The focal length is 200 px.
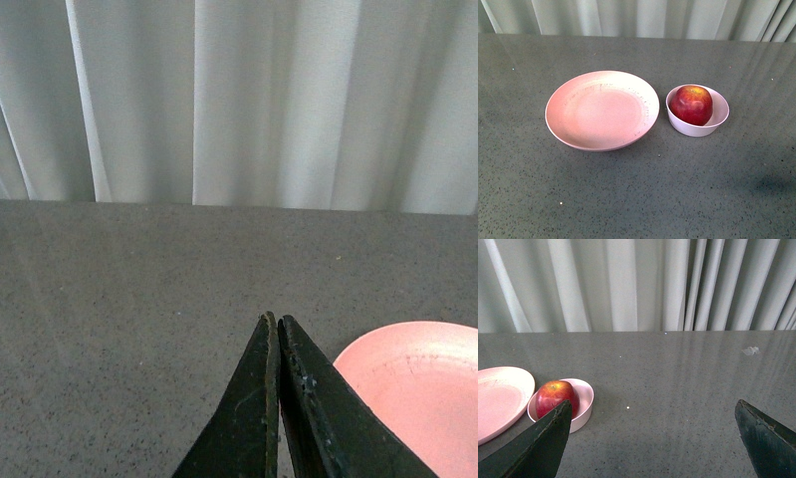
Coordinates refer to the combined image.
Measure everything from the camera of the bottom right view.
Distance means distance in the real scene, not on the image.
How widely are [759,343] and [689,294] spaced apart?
11.15 inches

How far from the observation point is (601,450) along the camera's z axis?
33.1cm

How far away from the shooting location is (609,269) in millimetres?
614

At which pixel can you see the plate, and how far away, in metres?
(500, 400), 0.431 metres

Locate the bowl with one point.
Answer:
[584,403]

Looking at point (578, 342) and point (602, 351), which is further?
point (578, 342)

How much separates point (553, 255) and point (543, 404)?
1.556ft

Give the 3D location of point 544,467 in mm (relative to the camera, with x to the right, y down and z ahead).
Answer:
(-36, 41, 76)

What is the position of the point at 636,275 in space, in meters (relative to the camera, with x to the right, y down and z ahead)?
(-0.003, -0.265, 0.609)

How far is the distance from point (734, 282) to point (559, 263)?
0.541 metres

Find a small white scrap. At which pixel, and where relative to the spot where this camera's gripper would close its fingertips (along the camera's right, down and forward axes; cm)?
(750, 351), offset (34.4, -5.2, 50.6)

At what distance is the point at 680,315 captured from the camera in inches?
26.36

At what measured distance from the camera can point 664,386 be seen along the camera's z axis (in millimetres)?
468

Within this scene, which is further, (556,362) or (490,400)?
(556,362)

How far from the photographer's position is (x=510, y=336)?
0.717 m

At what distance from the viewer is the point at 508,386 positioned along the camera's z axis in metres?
0.472

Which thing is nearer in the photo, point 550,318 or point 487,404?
point 487,404

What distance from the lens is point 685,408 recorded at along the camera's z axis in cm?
40.8

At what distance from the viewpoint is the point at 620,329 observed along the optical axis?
731 mm

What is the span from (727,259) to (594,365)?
49.4 cm

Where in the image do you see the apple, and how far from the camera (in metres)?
(555,396), 0.342 metres
